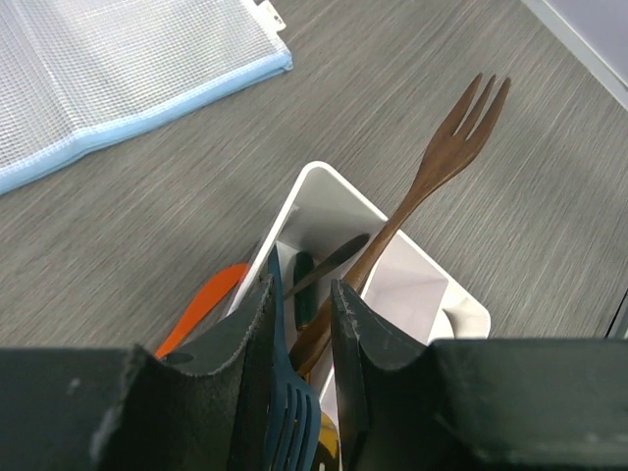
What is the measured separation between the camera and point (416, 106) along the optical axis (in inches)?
13.08

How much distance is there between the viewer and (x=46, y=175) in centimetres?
24.3

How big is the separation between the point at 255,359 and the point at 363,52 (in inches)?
12.22

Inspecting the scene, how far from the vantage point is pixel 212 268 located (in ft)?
0.855

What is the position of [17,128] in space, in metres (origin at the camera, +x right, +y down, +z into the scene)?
(-0.189, -0.069, 0.241)

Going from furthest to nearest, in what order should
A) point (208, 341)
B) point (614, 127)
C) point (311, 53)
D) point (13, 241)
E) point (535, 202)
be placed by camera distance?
1. point (614, 127)
2. point (535, 202)
3. point (311, 53)
4. point (13, 241)
5. point (208, 341)

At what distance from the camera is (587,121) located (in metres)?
0.387

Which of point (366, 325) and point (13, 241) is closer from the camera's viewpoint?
point (366, 325)

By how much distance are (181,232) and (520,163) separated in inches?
11.88

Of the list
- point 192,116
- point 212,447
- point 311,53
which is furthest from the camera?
point 311,53

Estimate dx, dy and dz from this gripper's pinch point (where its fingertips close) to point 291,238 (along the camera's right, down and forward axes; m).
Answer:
(-0.012, -0.017, 0.103)

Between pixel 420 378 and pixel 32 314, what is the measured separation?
26.0 cm

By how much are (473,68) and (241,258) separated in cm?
28.0

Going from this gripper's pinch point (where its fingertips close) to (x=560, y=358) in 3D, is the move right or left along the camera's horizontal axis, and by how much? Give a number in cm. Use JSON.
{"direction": "right", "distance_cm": 2.5}

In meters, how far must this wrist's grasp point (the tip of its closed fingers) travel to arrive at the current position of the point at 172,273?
0.138

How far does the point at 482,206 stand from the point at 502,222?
0.024 meters

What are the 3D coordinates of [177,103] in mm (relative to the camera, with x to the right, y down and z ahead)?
(-98, -95, 272)

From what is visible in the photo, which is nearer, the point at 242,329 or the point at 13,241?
the point at 242,329

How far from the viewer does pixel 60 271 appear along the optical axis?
0.235m

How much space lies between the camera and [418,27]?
350 mm

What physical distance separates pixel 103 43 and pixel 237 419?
0.975ft

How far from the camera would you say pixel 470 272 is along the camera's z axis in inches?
12.41

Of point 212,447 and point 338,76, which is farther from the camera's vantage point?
point 338,76

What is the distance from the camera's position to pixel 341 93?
31.4 centimetres

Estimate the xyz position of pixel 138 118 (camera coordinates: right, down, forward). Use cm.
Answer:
(-12.1, -8.2, 26.2)

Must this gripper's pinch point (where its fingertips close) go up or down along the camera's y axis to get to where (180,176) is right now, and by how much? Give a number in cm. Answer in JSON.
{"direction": "up", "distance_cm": 6.1}

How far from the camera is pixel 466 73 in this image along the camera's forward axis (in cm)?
35.5
